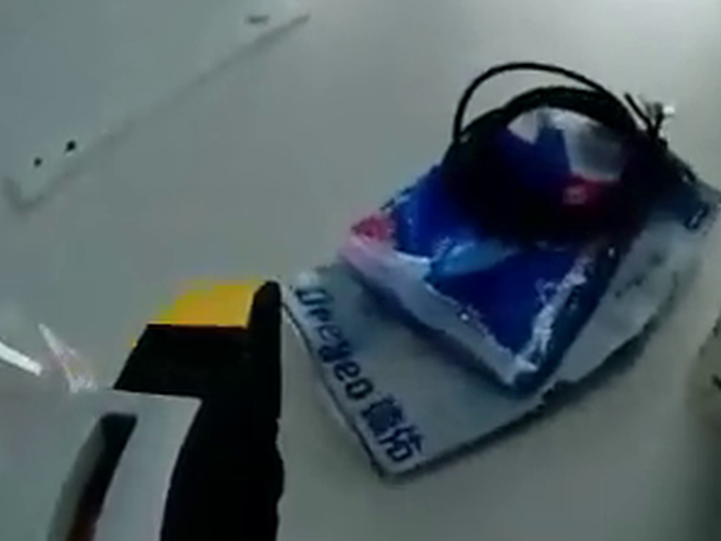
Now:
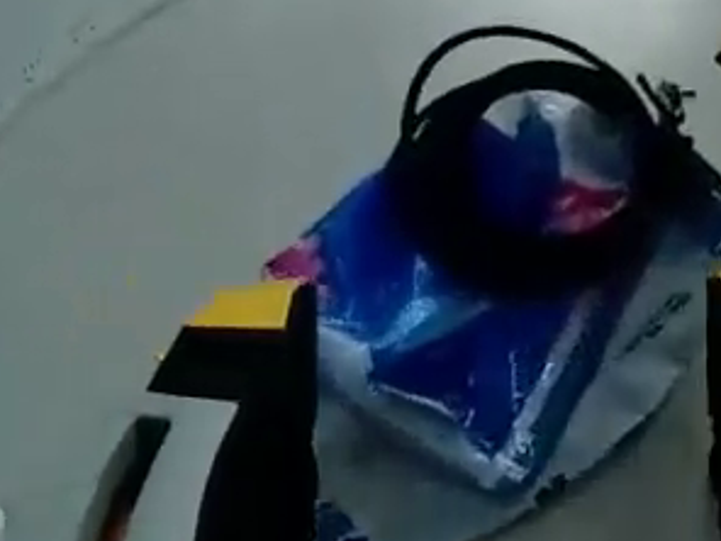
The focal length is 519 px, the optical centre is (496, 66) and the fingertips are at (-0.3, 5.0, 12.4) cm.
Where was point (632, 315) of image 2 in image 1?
[626, 267]
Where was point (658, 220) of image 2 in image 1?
[644, 200]
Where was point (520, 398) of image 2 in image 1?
[536, 316]
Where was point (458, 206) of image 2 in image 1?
[495, 182]
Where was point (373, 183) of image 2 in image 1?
[434, 172]
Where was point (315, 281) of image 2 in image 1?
[388, 237]
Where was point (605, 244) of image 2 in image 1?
[602, 212]
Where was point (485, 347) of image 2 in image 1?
[513, 279]
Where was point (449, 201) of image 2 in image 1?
[488, 182]
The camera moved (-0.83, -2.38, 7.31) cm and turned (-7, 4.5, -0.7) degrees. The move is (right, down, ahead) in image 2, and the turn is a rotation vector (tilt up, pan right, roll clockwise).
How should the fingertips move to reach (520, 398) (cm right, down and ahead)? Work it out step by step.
In image 1: (536, 316)
Lens distortion: too large to triangulate
Depth by eye ~ 13.8 cm
Right of the camera ~ 0.7 cm
Down from the camera ~ 10.4 cm
Offset = (right, down, depth) - fingertips = (0.7, 10.4, 13.8) - (-0.3, 5.0, 12.4) = (1.0, 5.4, 1.4) cm
Would the fingertips close on that exact spot? no
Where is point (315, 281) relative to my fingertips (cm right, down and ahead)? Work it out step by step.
In image 1: (388, 237)
Lens distortion: too large to triangulate
Depth by eye ~ 15.8 cm
Right of the camera ~ -6.2 cm
Down from the camera ~ 7.3 cm
Offset = (right, down, depth) - fingertips = (-6.2, 7.3, 15.8) - (-0.3, 5.0, 12.4) = (-5.9, 2.3, 3.4) cm
Would the fingertips close on that exact spot? no
